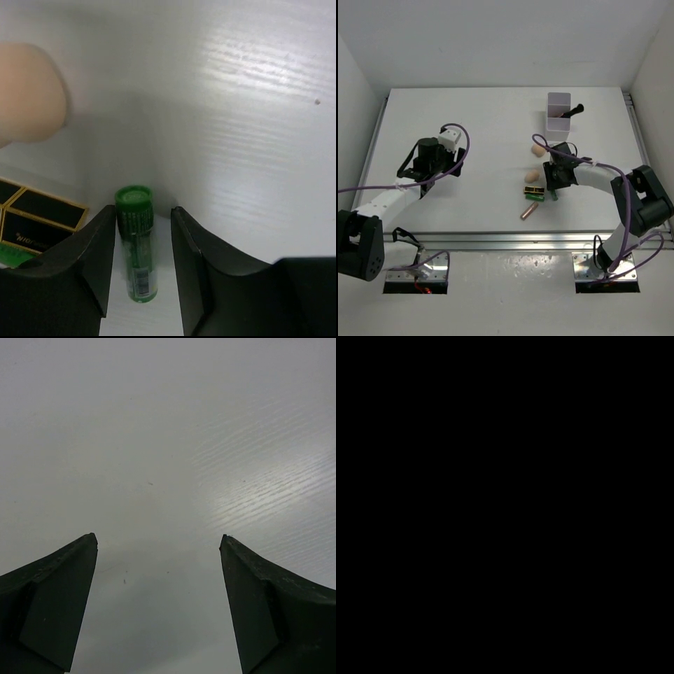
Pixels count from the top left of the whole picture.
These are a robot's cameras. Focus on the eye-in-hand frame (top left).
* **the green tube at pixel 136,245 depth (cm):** 13.9
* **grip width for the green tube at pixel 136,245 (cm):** 1.5
